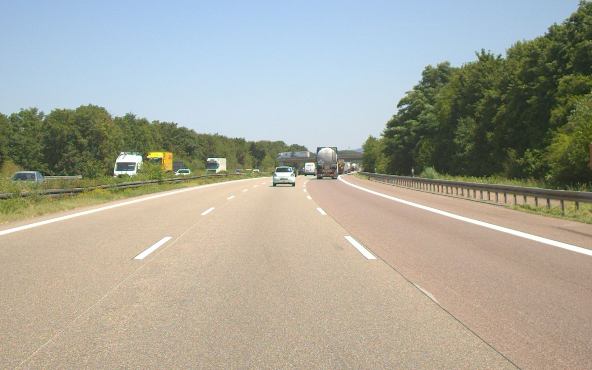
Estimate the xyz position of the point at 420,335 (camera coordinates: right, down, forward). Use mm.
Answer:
(1111, 1340, 11046)

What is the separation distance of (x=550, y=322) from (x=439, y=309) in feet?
4.48

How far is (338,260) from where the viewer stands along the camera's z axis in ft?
64.1

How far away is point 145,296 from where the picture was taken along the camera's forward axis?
1417 centimetres

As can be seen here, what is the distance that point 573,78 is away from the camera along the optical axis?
7317 centimetres

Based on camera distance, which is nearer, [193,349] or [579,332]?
[193,349]

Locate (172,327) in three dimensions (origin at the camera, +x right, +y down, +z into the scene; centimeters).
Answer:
(-115, 132, 1145)

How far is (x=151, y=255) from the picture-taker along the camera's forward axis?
67.1ft

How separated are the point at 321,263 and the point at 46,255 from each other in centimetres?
470

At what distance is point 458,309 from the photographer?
13.0 m

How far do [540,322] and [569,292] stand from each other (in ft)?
9.80

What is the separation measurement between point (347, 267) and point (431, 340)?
7641 millimetres

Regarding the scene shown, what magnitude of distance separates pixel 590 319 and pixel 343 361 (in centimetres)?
384

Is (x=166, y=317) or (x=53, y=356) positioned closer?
(x=53, y=356)

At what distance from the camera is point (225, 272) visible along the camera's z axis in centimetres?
1746

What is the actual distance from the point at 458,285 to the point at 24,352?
23.5ft

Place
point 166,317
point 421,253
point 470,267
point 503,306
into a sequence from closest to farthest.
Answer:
1. point 166,317
2. point 503,306
3. point 470,267
4. point 421,253

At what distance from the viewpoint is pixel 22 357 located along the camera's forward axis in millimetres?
9638

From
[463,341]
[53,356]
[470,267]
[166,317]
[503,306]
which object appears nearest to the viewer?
[53,356]

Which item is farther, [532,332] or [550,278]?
[550,278]

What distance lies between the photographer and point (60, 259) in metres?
19.6

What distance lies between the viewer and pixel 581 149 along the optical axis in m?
57.5

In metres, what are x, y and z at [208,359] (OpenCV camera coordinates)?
(-0.69, 1.37, 9.75)
